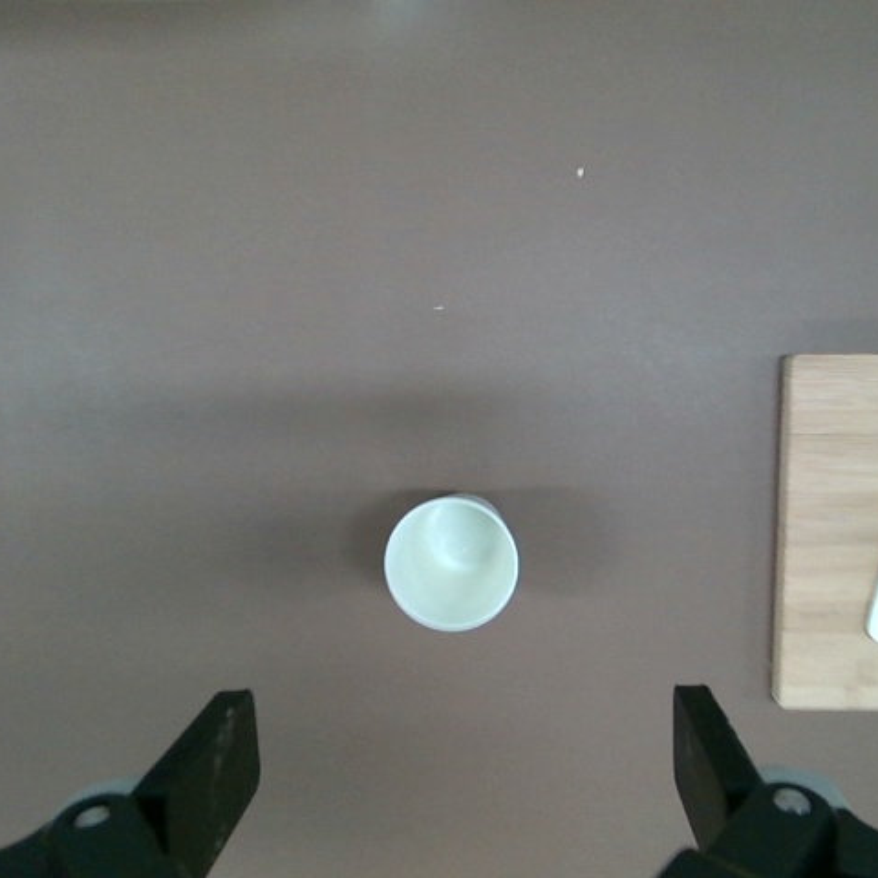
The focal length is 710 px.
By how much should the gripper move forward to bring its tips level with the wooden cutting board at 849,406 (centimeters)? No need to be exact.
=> It's 30 centimeters.
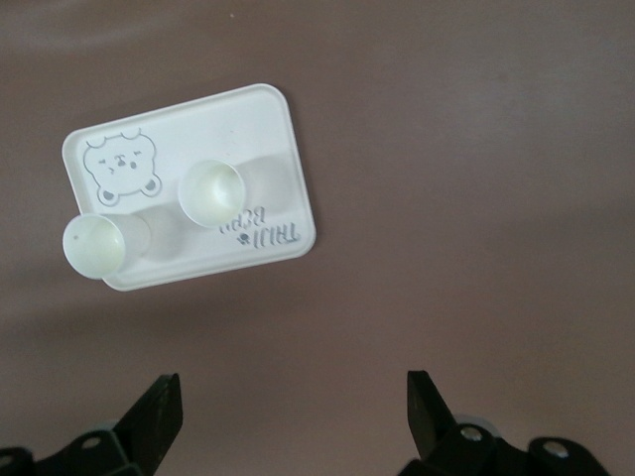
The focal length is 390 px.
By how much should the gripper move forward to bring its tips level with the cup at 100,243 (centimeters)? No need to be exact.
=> It's 30 centimeters.
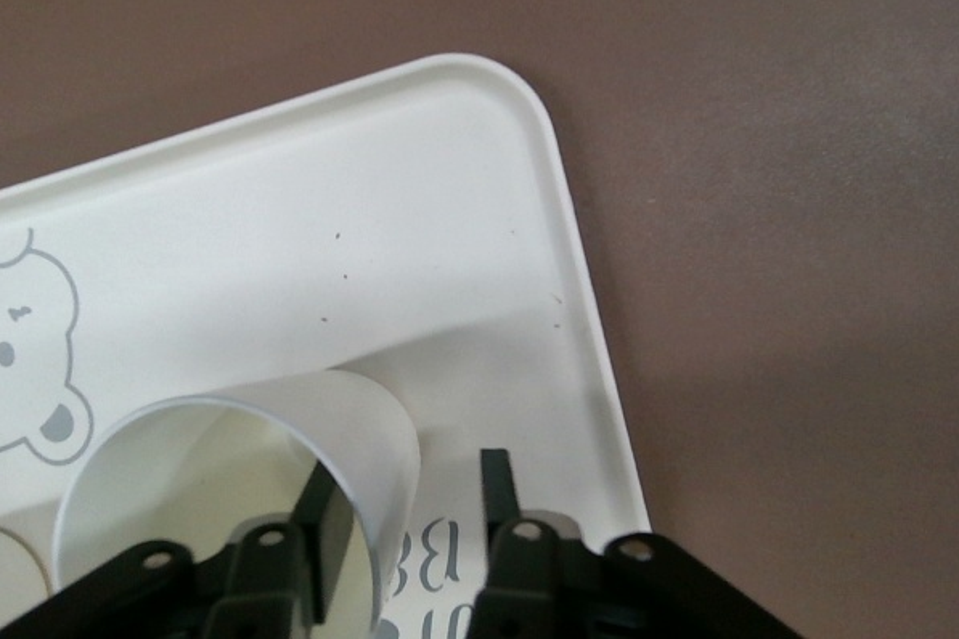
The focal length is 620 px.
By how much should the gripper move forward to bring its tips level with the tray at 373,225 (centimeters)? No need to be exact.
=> It's 6 centimeters.
